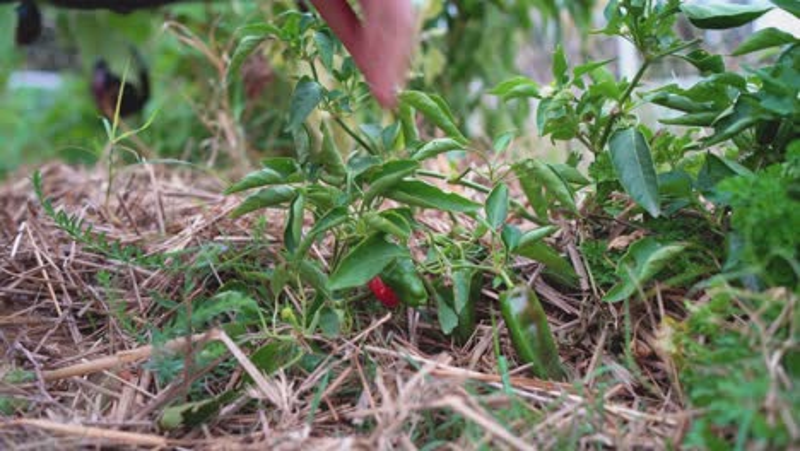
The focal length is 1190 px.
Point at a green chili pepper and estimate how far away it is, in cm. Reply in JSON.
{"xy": [530, 332], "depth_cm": 87.9}
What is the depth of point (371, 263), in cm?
89.3
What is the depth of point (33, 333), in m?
0.99
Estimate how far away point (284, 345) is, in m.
0.90
